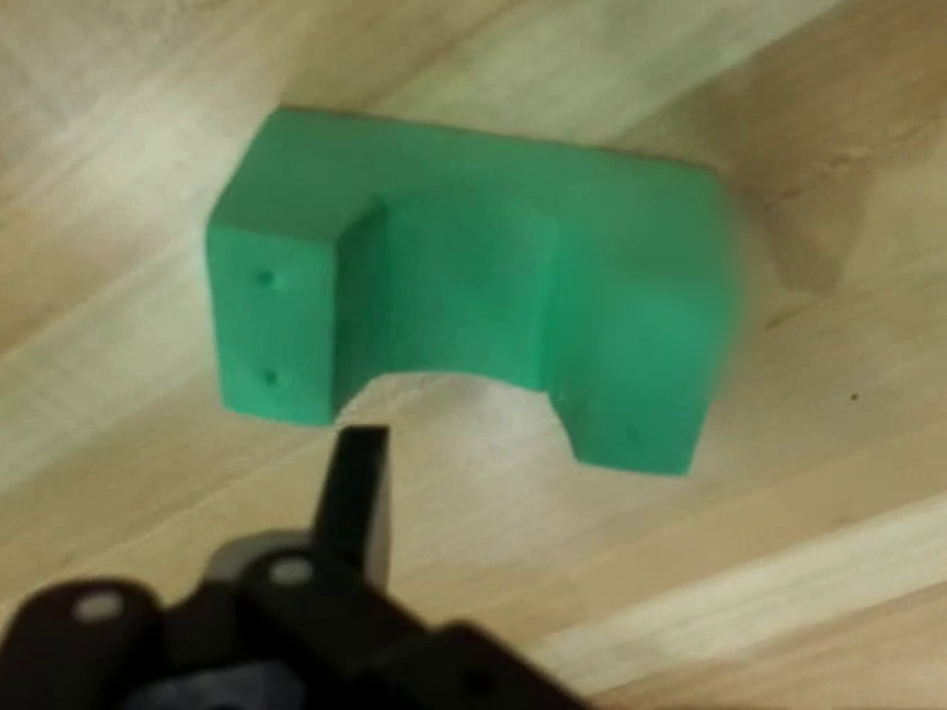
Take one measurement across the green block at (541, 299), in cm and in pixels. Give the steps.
True size ≈ 7.6 cm
Edge pixels: (206, 252), (735, 327)
Size in the image = √((735 - 206)² + (327 - 252)²) = 534 px
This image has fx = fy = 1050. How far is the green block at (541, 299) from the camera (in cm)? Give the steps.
Depth = focal length × true size / size in the image = 1050 × 7.6 / 534 = 14.9 cm
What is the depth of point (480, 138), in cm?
17.2
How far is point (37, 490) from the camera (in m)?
0.242
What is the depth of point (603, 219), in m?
0.158
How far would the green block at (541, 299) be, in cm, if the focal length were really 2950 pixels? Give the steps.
Depth = focal length × true size / size in the image = 2950 × 7.6 / 534 = 42.0 cm
